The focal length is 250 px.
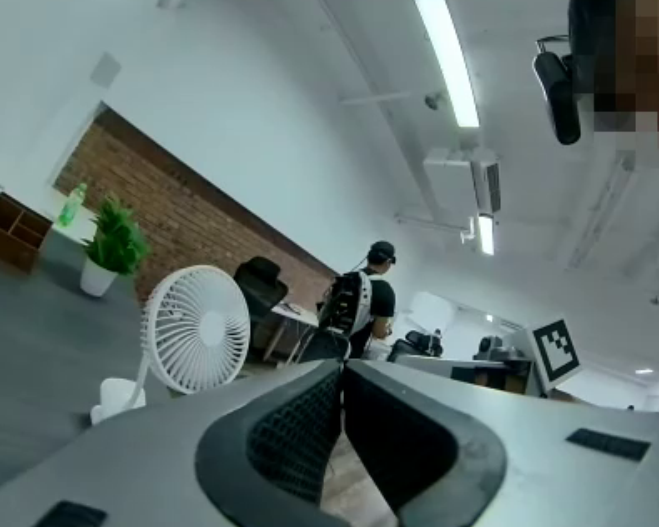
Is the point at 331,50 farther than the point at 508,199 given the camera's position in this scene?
No

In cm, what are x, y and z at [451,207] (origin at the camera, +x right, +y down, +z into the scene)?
(155.4, -69.8, 297.6)

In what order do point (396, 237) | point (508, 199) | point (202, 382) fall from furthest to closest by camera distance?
point (396, 237)
point (508, 199)
point (202, 382)

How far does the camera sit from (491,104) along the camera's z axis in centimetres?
189.6

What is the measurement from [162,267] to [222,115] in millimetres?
1400

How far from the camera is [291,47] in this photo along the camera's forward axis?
6.439ft

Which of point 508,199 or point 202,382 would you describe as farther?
point 508,199

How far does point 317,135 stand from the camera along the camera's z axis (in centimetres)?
257.4

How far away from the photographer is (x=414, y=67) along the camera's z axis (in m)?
1.873

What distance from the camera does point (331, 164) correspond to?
2843mm

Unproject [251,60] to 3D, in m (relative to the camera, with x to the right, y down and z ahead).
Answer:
(-0.711, -1.769, 1.785)

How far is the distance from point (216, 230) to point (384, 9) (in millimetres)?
2448

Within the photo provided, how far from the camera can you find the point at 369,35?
1.760m

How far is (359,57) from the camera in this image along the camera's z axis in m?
1.995

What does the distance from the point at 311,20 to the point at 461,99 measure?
1.567 metres

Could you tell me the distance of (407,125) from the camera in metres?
2.647

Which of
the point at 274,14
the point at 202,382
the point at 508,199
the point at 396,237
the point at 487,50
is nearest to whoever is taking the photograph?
the point at 202,382

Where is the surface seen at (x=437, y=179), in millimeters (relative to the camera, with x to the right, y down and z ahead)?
(1223, -940, 2611)

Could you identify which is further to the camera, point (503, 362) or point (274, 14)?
point (274, 14)

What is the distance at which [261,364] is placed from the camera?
317.4 centimetres

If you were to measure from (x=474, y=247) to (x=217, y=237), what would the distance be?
414.3 centimetres

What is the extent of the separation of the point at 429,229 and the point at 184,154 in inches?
155.36

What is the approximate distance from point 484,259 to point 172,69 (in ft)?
17.728
